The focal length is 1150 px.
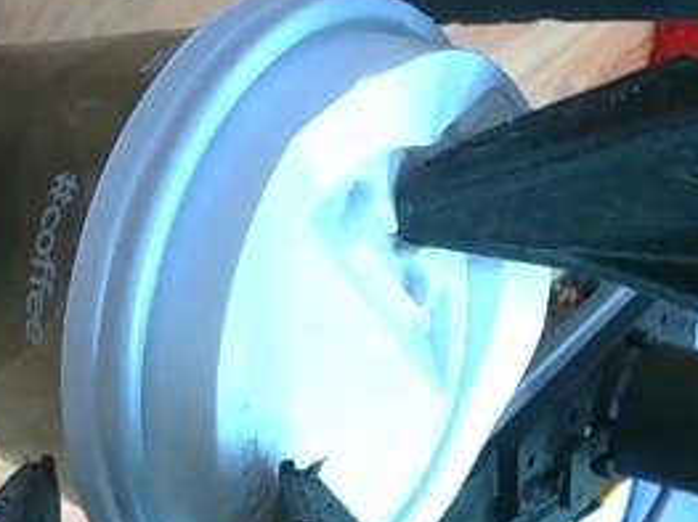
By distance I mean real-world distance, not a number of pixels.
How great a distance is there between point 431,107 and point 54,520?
2.83 inches

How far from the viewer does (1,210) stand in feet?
0.499

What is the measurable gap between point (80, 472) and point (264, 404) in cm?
2.4

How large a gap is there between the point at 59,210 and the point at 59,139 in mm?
11

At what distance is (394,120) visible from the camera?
150 mm

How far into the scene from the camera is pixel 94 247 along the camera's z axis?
0.422ft

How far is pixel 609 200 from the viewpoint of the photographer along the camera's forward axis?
15.6 cm

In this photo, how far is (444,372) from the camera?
17.3cm

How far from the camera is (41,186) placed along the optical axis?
0.149m

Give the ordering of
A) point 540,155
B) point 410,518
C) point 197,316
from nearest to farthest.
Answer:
1. point 197,316
2. point 540,155
3. point 410,518

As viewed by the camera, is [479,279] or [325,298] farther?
[479,279]

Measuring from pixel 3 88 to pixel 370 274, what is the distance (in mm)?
62

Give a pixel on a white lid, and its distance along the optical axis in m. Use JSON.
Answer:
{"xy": [277, 319], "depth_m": 0.138}

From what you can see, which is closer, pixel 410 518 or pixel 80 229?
pixel 80 229

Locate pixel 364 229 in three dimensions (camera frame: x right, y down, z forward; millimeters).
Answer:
(2, -4, 152)

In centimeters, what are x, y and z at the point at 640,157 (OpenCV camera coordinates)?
(3.5, -1.2, 14.7)

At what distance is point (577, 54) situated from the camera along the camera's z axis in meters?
0.454

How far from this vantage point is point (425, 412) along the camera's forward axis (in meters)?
0.170
